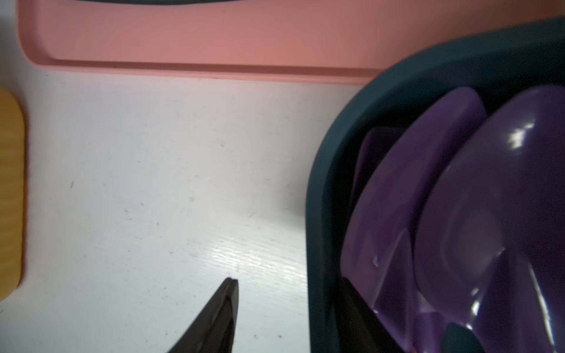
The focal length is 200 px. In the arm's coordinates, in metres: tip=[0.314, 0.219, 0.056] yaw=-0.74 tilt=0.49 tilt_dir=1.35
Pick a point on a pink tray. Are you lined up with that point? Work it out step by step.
Pink tray: at (312, 41)
Where the gripper would land: (301, 248)
Error right in the image ≈ 0.007 m
Error up in the image ≈ 0.128 m
Image right, in the arm's axes = (cos(yaw), sin(yaw)) = (cos(-0.74), sin(-0.74)) = (0.738, -0.674)
Image up, in the arm's axes = (-sin(yaw), cos(yaw)) = (0.674, 0.738)
Move = error right × image right + error up × image up = 0.007 × (0.738, -0.674) + 0.128 × (0.674, 0.738) = (0.091, 0.090) m
New position = tip + move = (0.314, 0.219) + (0.091, 0.090) = (0.405, 0.309) m
Length of the move = √(0.091² + 0.090²) = 0.128 m
Lined up (within 0.02 m)? 0.128 ≥ 0.02, so no
